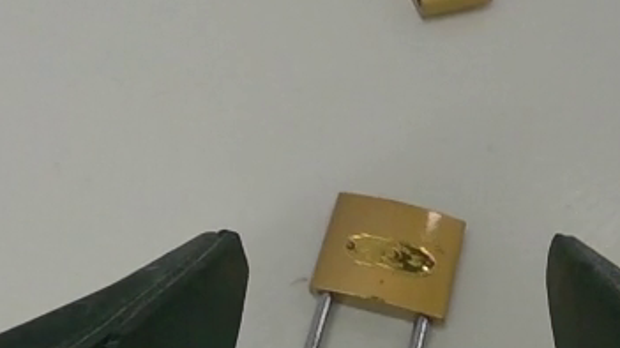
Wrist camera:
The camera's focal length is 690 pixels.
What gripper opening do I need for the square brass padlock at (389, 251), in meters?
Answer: Roughly 0.055 m
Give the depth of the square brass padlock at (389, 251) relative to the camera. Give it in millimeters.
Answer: Roughly 284 mm
